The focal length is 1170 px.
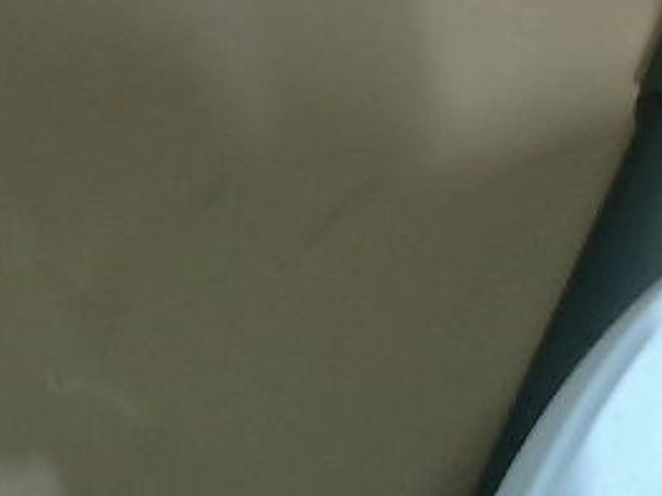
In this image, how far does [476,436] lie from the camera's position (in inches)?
7.45

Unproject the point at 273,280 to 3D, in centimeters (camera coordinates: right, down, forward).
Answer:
(-0.8, 0.5, 16.6)

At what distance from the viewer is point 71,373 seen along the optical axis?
0.516 feet

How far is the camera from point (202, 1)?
151mm

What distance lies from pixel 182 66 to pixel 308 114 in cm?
1.9

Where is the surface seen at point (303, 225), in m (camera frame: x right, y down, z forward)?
(-0.004, -0.003, 0.166)

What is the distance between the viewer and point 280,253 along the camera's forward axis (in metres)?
0.165

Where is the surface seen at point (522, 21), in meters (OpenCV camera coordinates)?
(0.028, -0.033, 0.171)

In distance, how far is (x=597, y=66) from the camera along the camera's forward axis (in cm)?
17.8

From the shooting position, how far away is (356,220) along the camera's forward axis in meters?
0.169

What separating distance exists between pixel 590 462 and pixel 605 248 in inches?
1.46

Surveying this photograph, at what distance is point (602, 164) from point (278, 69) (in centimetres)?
5.8

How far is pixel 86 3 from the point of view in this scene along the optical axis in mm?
145

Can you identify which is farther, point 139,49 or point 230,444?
point 230,444

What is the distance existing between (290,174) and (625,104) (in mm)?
57

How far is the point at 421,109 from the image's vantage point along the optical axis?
168 millimetres

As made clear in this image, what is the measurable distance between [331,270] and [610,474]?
50mm

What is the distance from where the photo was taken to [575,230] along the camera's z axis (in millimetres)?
185

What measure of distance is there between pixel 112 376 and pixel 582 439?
64 mm
